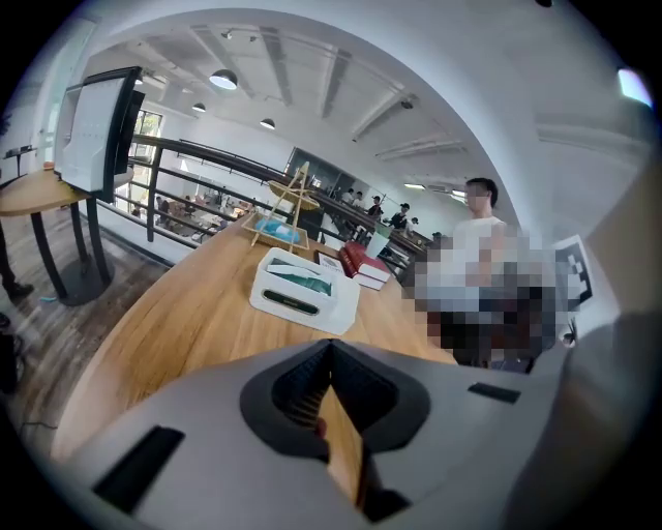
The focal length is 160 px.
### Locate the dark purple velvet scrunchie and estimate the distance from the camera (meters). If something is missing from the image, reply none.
none

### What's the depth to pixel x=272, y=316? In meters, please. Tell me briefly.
From the lens, pixel x=272, y=316 is about 0.33 metres away.

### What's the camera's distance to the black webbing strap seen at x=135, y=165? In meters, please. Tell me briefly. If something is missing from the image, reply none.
none

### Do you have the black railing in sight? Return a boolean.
True

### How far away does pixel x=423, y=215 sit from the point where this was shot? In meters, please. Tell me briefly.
Measured from the camera, pixel x=423, y=215 is 5.16 metres away.

